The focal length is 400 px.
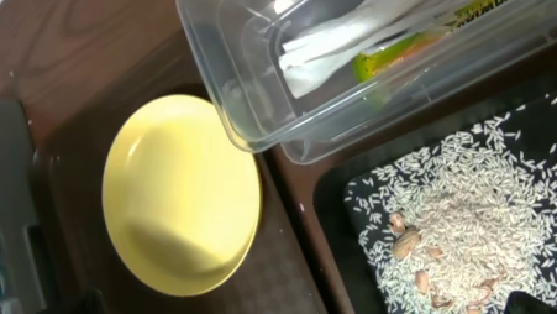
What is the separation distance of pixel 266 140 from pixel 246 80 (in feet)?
0.231

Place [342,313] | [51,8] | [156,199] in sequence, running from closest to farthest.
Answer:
[342,313], [156,199], [51,8]

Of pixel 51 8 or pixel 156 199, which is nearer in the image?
pixel 156 199

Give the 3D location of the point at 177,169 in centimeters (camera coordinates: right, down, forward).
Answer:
(-9.7, 1.3, 39.3)

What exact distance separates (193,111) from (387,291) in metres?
0.232

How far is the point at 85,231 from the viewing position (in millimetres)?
454

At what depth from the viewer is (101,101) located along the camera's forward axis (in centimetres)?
44.8

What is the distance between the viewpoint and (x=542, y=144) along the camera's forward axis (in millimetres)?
253

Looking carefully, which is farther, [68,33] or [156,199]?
[68,33]

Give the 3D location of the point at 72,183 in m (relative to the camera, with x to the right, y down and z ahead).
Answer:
(-0.235, 0.031, 0.468)

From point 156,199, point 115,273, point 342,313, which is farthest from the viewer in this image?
point 115,273

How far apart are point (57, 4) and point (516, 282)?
1.806 ft

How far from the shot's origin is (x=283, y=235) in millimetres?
340

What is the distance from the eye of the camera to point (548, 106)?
253 mm

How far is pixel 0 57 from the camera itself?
0.545m

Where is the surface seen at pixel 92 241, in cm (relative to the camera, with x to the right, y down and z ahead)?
(-20.6, 9.4, 45.0)

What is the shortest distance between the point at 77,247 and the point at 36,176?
104 mm

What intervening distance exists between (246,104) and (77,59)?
296 mm

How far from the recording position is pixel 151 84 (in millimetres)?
416

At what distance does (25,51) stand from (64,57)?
7.7cm

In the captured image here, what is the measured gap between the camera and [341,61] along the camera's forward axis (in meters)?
0.297

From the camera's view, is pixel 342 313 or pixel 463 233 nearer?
pixel 463 233

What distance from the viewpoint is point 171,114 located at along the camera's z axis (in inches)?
15.51
